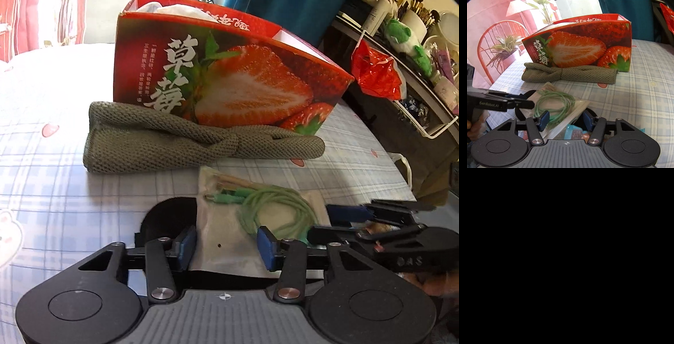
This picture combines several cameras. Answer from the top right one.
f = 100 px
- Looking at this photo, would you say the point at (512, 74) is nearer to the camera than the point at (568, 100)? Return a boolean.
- False
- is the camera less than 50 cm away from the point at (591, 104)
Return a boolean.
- True
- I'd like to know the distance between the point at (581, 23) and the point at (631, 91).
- 18 cm.
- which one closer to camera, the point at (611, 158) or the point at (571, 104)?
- The point at (611, 158).
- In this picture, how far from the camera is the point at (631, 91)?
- 17 cm.
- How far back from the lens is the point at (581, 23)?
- 16 cm.
